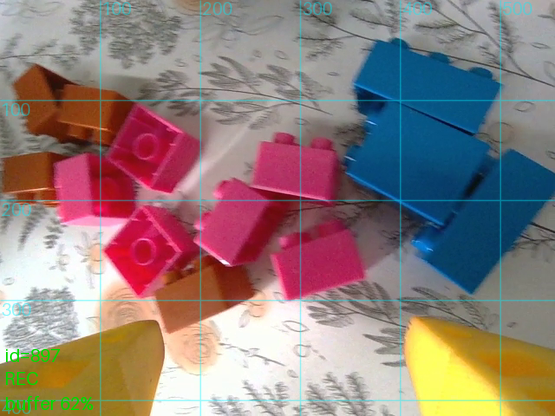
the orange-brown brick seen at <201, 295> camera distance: 14 centimeters
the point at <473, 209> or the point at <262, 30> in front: the point at <473, 209>
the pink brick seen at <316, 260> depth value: 13 centimeters
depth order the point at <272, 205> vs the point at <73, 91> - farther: the point at <73, 91>
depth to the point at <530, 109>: 14 centimeters
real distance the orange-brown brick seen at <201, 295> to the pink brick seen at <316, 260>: 5 centimeters
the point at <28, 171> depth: 17 centimeters
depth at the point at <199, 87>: 18 centimeters
